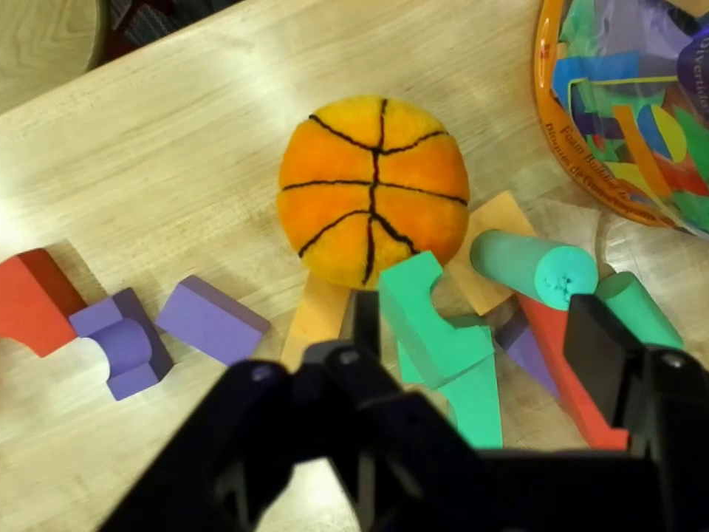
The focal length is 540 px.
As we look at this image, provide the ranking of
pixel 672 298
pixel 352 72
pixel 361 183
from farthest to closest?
pixel 672 298 → pixel 352 72 → pixel 361 183

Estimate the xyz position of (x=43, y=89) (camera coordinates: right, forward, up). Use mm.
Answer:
(-393, 709, 224)

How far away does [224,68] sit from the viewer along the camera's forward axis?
42.1 cm

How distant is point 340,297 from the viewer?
41.6cm

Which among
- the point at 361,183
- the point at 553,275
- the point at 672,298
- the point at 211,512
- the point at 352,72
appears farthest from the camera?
the point at 672,298

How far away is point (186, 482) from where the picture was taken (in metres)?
0.085

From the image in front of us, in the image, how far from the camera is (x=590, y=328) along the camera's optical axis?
14.7 cm

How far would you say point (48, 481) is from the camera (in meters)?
0.479

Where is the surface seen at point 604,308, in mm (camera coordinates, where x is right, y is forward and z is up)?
(69, 147, -12)

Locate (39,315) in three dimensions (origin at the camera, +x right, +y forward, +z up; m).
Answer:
(-0.234, 0.417, -0.037)

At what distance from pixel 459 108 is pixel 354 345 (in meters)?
0.348

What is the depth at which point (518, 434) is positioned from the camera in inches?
18.78

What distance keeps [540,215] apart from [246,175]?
244 mm

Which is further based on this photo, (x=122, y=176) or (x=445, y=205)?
(x=122, y=176)

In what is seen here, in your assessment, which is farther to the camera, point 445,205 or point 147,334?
point 147,334

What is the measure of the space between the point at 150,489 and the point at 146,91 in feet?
1.308

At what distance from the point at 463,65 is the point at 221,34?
7.37 inches

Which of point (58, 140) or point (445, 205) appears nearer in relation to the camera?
point (445, 205)

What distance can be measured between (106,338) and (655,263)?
0.457 m

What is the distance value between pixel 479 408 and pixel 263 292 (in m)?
0.200

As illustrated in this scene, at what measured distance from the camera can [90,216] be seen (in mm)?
439

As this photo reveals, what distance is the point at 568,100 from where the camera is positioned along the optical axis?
385 millimetres

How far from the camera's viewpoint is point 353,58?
0.422 meters
